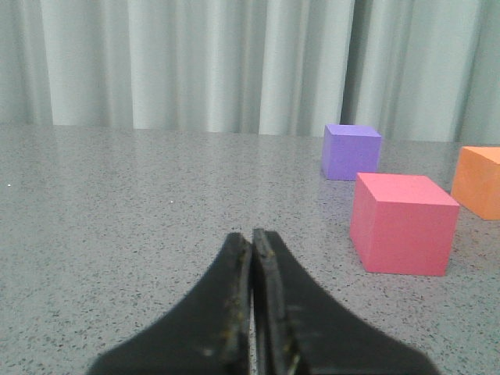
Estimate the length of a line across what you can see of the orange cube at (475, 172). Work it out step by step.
Actual size ≈ 7.2 cm
Endpoints: (475, 146), (475, 213)
Apparent size = 213 − 146 = 67 px
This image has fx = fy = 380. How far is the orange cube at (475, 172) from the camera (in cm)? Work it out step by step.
Distance from the camera = focal length × actual size ÷ apparent size = 380 × 7.2 ÷ 67 = 40.8 cm
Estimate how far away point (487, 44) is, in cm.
68.8
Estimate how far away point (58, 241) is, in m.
0.32
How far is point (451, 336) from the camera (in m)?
0.24
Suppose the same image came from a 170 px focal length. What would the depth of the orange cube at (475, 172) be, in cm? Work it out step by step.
Distance from the camera = focal length × actual size ÷ apparent size = 170 × 7.2 ÷ 67 = 18.3 cm
